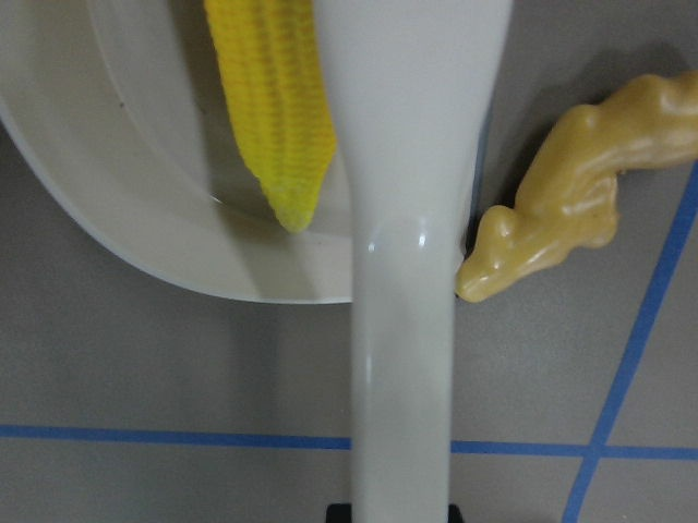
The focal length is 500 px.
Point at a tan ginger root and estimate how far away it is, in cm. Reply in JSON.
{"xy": [644, 128], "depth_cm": 19.5}
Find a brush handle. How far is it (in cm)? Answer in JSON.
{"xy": [410, 64], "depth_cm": 8.9}
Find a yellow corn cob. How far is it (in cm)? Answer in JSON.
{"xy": [263, 37], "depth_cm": 15.3}
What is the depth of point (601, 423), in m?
0.298
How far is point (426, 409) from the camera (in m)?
0.107
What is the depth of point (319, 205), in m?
0.227
